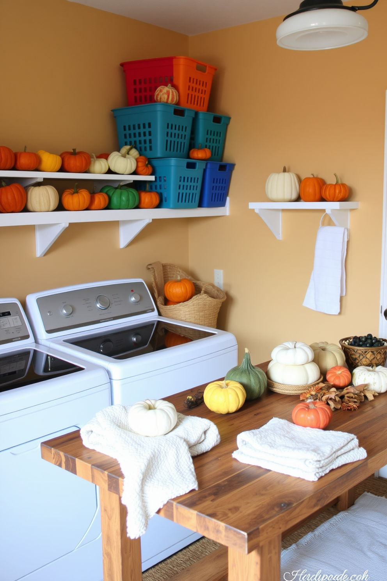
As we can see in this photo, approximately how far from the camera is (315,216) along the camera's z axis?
274cm

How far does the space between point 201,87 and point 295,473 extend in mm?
2230

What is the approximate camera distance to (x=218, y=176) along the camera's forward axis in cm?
298

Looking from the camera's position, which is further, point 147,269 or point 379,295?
point 147,269

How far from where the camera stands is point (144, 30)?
9.43ft

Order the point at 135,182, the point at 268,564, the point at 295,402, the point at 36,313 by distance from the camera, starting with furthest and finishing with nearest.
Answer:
the point at 135,182 > the point at 36,313 > the point at 295,402 > the point at 268,564

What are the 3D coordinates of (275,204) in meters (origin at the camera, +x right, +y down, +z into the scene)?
(0.42, -0.43, 2.64)

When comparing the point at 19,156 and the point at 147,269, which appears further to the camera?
the point at 147,269

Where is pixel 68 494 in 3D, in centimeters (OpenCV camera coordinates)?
(-45, 74, 190)

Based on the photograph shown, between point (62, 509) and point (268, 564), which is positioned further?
point (62, 509)

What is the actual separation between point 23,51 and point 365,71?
1586mm

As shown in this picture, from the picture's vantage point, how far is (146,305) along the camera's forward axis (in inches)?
111

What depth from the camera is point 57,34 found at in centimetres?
248

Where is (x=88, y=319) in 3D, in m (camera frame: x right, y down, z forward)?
(-0.52, 0.14, 2.56)

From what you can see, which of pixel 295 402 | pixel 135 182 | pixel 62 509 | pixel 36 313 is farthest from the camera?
pixel 135 182

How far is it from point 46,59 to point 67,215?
78 cm

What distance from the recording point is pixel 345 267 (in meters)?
2.64

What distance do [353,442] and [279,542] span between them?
32 centimetres

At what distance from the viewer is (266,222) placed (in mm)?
2811

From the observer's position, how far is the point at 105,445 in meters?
1.26

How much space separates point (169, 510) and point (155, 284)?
1927 millimetres

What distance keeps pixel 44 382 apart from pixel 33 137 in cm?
122

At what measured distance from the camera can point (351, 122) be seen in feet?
8.36
